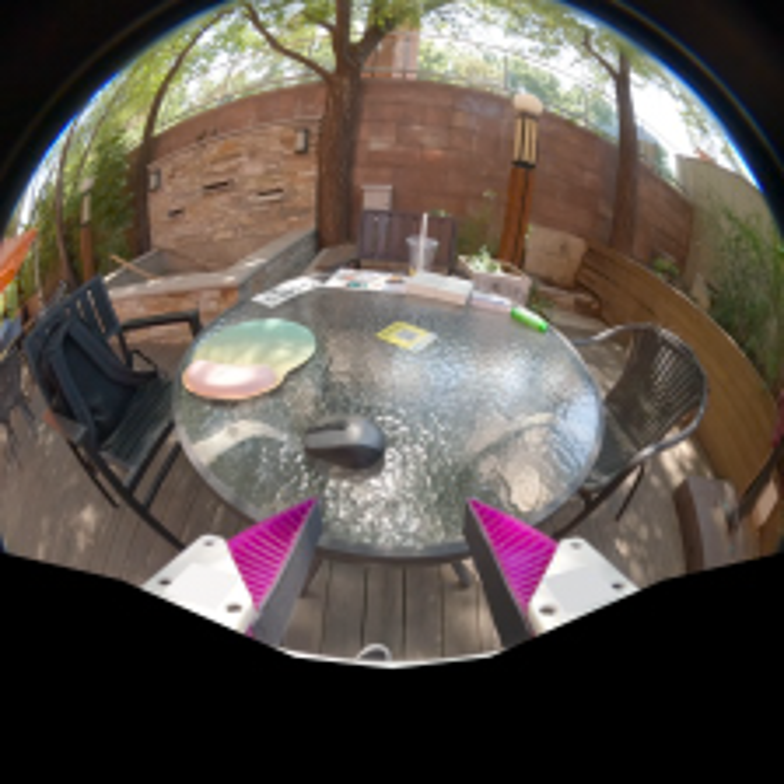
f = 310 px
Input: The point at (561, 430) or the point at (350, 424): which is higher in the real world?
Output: the point at (350, 424)
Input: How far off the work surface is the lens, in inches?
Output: approx. 10.6 inches
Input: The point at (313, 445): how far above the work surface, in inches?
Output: approx. 0.6 inches
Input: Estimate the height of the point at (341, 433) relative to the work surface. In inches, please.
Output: approx. 1.2 inches
